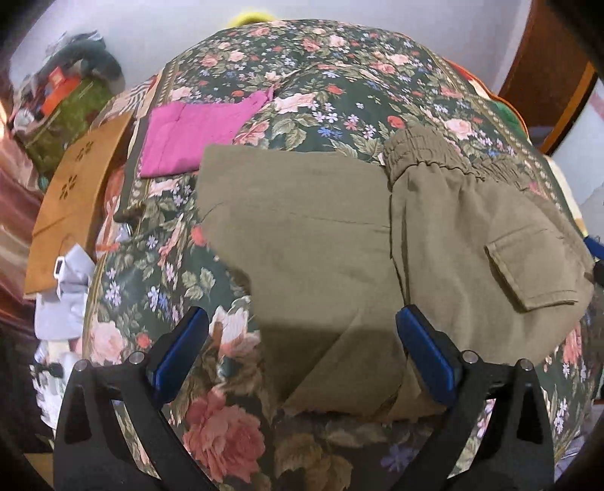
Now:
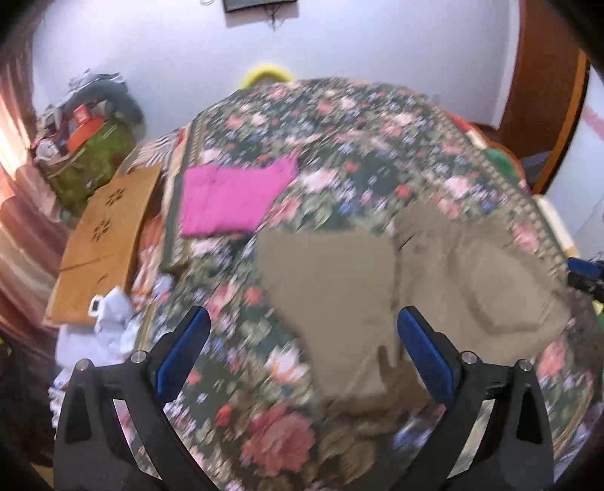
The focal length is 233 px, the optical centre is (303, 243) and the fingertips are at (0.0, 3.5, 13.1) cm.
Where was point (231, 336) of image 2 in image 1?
[176, 288]
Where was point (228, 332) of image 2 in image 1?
[173, 283]
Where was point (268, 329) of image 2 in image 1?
[213, 281]
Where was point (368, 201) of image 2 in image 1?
[353, 126]
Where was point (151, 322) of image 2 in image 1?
[101, 278]
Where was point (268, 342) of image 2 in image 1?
[212, 298]
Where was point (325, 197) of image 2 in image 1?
[301, 117]
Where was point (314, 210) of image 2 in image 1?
[286, 133]
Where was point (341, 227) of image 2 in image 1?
[318, 151]
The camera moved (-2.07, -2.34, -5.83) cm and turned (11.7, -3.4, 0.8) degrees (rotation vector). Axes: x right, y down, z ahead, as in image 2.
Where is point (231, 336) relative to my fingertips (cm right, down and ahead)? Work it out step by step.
Same point in image 1: (176, 288)
Lens distortion: too large to triangulate
Depth: about 22.3 cm
Right of the camera: about -7.6 cm
Down from the camera: about 9.8 cm
Offset = (right, down, depth) - fingertips = (-7.6, 9.8, 22.3) - (0.0, 3.5, 13.1) = (-7.6, 6.3, 9.2) cm
Between the fingers? no
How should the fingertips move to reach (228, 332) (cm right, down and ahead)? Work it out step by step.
Same point in image 1: (173, 283)
Lens distortion: too large to triangulate
Depth: about 23.1 cm
Right of the camera: about -8.2 cm
Down from the camera: about 9.7 cm
Offset = (right, down, depth) - fingertips = (-8.2, 9.7, 23.1) - (0.0, 3.5, 13.1) = (-8.2, 6.2, 10.0) cm
Between the fingers? no
